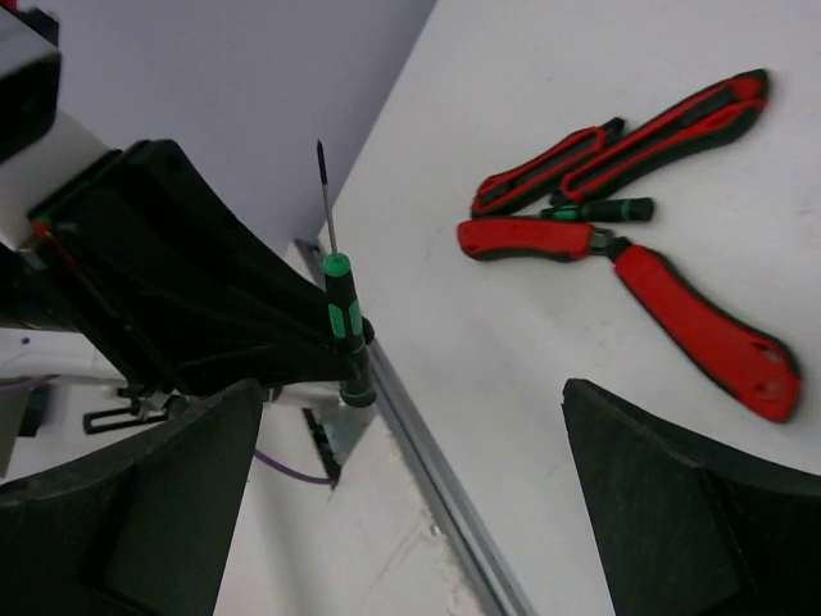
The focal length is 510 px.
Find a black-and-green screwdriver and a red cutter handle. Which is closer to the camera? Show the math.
Black-and-green screwdriver: at (357, 392), depth: about 23.3 cm
Red cutter handle: at (748, 362), depth: about 26.6 cm
Compare the depths: 23.3 < 26.6
Closer: black-and-green screwdriver
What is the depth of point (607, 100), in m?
0.40
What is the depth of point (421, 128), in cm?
60.8
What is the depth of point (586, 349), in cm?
36.7
